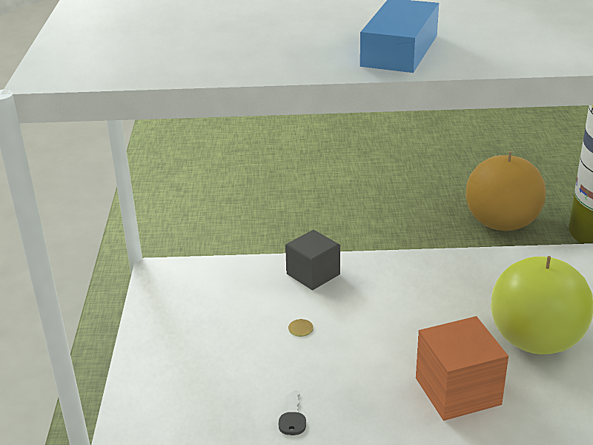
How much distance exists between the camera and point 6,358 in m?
1.793

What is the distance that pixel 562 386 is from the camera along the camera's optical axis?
651 millimetres

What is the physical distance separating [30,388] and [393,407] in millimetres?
1246

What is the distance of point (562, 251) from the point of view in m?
0.796

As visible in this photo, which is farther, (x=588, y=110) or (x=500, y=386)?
(x=588, y=110)

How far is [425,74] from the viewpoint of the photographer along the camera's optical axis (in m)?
0.454

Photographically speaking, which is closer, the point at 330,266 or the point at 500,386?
the point at 500,386

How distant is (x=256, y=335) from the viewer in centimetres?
70.9

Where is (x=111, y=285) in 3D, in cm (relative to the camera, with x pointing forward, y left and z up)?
(79.8, 16.8, -5.8)

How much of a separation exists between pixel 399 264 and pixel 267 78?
36.6 cm

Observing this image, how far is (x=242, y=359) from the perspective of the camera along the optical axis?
0.686 m

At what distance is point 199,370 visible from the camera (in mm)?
677

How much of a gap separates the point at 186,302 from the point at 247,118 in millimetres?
387

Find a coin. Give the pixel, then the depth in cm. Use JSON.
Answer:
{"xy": [300, 328], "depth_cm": 71.3}

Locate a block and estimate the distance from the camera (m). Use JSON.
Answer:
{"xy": [461, 367], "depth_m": 0.603}

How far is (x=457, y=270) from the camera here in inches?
30.58

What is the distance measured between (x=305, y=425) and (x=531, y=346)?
17.9 cm

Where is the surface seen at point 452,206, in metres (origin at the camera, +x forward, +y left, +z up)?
(0.897, -0.159, 0.016)

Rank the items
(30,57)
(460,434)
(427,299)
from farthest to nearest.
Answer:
(427,299) → (460,434) → (30,57)
